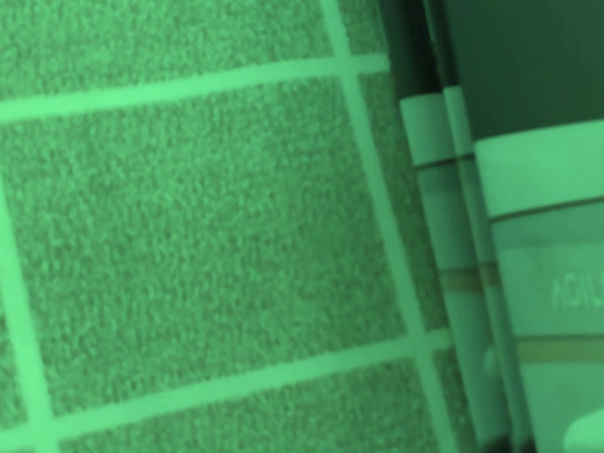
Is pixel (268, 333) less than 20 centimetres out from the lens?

yes

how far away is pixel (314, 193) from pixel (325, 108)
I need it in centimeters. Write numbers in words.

one centimetre

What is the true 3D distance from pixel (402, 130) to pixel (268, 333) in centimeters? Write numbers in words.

three centimetres

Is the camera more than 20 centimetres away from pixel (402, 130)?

no

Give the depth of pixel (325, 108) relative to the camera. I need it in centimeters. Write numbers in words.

eleven centimetres

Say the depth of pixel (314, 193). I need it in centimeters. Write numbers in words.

eleven centimetres

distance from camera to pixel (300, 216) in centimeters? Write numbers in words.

eleven centimetres

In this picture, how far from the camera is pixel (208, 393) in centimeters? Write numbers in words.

ten centimetres

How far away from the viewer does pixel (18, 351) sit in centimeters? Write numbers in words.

ten centimetres

